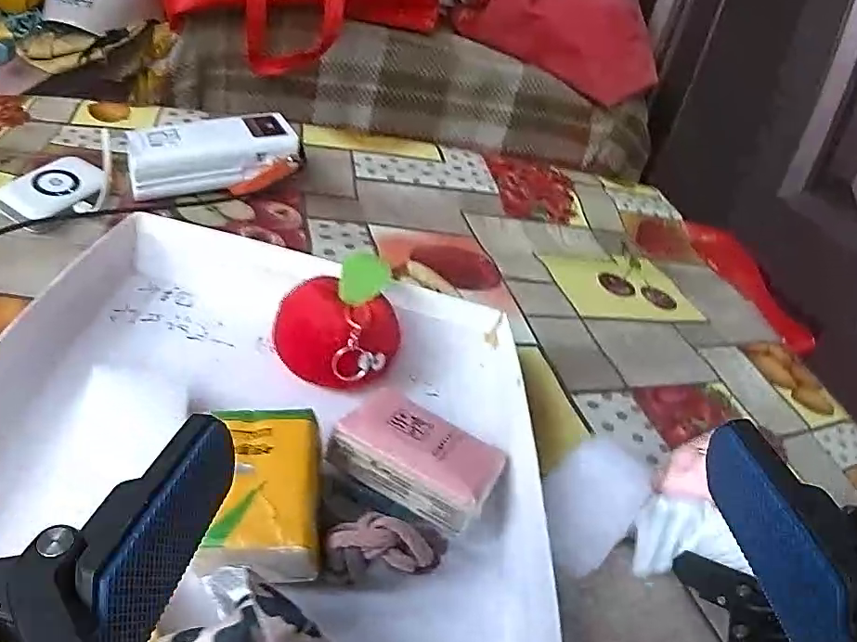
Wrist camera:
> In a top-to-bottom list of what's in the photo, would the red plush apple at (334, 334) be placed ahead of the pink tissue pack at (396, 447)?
Yes.
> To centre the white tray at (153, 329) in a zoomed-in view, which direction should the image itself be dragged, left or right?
Right.
